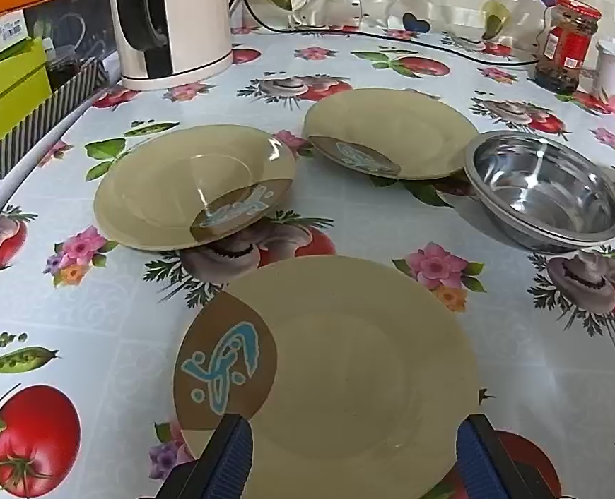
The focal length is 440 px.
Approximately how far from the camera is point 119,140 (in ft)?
1.270

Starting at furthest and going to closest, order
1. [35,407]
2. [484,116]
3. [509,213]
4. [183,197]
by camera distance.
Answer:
[484,116]
[183,197]
[509,213]
[35,407]

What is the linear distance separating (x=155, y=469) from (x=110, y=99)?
434 millimetres

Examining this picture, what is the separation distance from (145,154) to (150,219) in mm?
75

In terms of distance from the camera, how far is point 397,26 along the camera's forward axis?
0.617 metres

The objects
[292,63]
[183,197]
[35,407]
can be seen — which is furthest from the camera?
[292,63]

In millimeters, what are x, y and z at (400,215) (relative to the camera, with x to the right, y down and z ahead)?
(64, -24, 299)

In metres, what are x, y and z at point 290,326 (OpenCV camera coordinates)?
(-0.009, 0.041, 0.232)

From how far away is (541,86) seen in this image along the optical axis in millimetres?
509

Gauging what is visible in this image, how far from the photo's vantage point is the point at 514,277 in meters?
0.258

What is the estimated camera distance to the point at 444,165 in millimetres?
325

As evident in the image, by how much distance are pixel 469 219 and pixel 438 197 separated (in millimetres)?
30

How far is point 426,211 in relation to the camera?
0.995 feet

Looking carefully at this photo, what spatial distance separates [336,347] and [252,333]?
4.5 cm

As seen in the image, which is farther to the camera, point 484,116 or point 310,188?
point 484,116

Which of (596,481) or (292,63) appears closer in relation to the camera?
(596,481)

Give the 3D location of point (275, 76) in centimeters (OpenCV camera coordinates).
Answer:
(-4.0, -20.2, 47.8)

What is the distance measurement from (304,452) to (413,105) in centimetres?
32.5

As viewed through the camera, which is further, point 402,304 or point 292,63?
point 292,63

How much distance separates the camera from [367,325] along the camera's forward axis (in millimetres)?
229

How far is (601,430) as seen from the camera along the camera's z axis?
0.181 meters

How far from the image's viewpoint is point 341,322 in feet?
0.761

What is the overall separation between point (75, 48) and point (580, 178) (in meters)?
0.638
